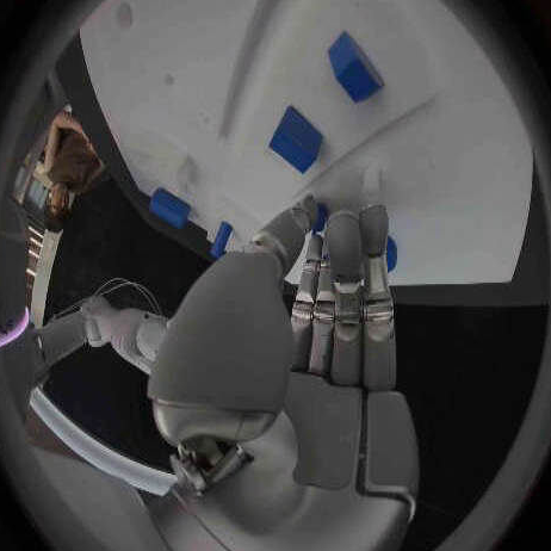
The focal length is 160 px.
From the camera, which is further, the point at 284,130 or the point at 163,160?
the point at 163,160

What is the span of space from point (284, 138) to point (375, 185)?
5.8cm

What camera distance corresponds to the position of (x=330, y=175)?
0.096 m

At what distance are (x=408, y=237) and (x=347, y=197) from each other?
0.196 ft

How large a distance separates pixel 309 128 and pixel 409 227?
0.309 ft

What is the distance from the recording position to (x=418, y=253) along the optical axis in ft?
0.363

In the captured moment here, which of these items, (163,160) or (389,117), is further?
(163,160)

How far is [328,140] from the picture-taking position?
7.2 centimetres

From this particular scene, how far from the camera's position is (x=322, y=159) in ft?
0.273

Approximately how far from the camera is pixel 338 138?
0.226ft

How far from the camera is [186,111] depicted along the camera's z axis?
3.16 inches

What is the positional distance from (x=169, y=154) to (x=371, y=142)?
6.39 inches

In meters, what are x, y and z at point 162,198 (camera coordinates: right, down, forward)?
(-0.165, -0.091, 0.194)

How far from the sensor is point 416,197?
0.246ft

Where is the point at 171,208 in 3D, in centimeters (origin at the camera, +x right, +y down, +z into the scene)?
(-15.1, -7.8, 19.9)

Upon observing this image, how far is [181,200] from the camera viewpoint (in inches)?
8.21

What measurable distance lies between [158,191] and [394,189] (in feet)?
0.919

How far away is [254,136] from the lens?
3.43 inches

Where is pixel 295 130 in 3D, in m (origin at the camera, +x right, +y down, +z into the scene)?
(0.009, -0.053, 0.062)

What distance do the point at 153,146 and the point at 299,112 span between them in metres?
0.145
